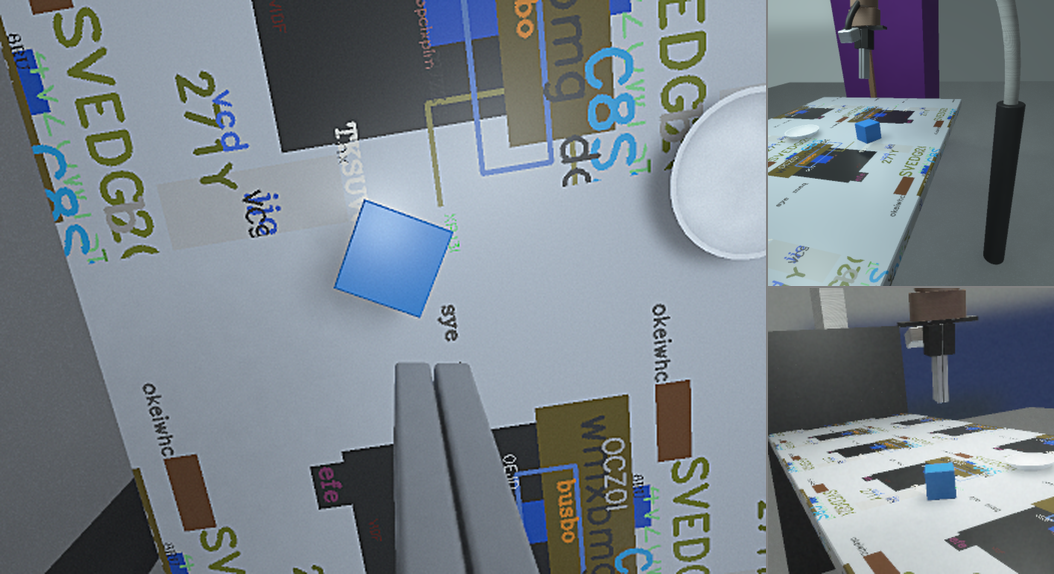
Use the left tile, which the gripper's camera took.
Can you tell me the distance from the gripper's fingers to the bowl at pixel <724, 177>? Roughly is fine. Answer in a sentence.
=> The distance separating the bowl at pixel <724, 177> from the fingertips is 10 inches.
